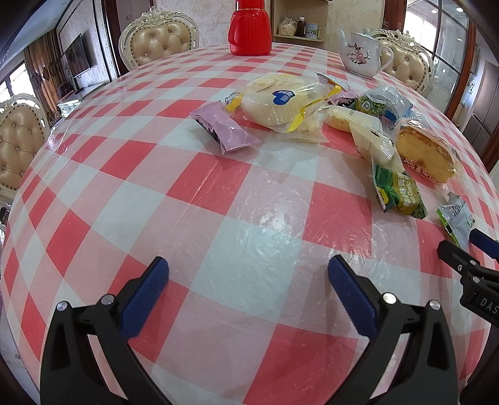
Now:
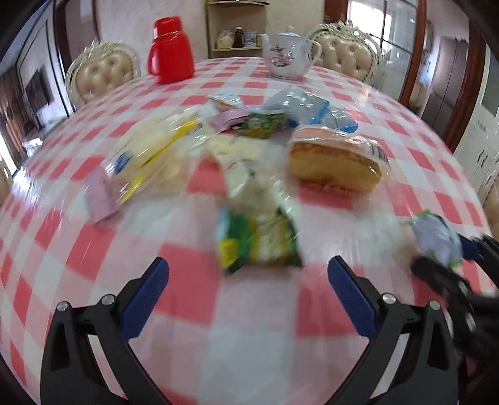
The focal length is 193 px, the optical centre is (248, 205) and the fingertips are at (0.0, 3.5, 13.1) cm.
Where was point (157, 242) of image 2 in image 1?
[308, 181]
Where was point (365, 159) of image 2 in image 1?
[447, 155]
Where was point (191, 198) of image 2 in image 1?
[328, 150]
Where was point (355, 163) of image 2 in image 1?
[440, 156]
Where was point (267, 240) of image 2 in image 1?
[404, 191]
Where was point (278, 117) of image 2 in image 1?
[381, 107]
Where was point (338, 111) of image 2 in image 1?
[419, 114]
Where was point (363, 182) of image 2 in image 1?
[442, 173]
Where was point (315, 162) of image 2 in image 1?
[416, 146]
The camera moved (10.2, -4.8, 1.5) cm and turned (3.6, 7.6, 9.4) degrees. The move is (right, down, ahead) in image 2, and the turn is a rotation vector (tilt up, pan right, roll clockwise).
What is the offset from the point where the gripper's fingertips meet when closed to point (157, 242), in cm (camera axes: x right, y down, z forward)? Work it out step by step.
Match in image 1: (308, 181)
Lens distortion: too large to triangulate
Depth ≈ 14.6 cm
Right of the camera ≈ -7.6 cm
Down from the camera ≈ 3.1 cm
Offset = (right, down, depth) - fingertips = (-7.6, 3.1, 14.6) - (0.0, 3.5, 13.1) = (-7.6, -0.4, 1.5) cm
Between the fingers? no
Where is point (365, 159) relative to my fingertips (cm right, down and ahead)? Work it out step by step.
Match in image 1: (447, 155)
Lens distortion: too large to triangulate
Depth ≈ 14.5 cm
Right of the camera ≈ 10.4 cm
Down from the camera ≈ -4.0 cm
Offset = (right, down, depth) - fingertips = (10.4, -4.0, 14.5) - (0.0, 3.5, 13.1) = (10.4, -7.5, 1.4) cm
Between the fingers? no
